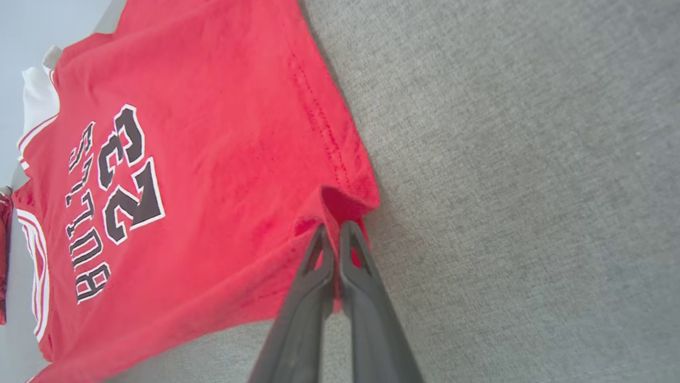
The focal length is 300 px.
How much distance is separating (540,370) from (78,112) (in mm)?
417

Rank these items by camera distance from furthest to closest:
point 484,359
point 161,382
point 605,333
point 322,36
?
point 161,382, point 322,36, point 484,359, point 605,333

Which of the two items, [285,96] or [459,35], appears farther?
[285,96]

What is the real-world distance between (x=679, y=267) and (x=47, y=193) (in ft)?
1.685

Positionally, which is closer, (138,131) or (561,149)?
(561,149)

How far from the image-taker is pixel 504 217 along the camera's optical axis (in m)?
0.120

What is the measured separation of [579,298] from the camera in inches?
4.18

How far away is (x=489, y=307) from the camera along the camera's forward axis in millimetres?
121

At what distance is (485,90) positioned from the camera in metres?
0.127

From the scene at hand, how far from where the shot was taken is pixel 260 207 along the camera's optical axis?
0.178 meters

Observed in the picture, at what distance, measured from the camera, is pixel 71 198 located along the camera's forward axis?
294 millimetres

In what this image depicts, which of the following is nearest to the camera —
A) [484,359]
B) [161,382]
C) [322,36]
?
[484,359]

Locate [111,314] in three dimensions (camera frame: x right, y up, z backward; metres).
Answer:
(-0.183, -0.098, -0.229)

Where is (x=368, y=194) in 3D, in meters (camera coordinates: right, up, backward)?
(0.014, -0.002, -0.146)

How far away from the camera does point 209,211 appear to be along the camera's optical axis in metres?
0.191

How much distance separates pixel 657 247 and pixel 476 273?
62 millimetres

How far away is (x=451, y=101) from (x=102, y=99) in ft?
0.956

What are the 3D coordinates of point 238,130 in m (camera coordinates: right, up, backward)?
(-0.061, 0.037, -0.188)

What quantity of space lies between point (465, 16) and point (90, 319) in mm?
336

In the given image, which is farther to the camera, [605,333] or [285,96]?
[285,96]

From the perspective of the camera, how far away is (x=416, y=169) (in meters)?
0.139

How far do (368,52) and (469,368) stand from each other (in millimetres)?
159

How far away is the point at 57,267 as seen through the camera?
0.302 m
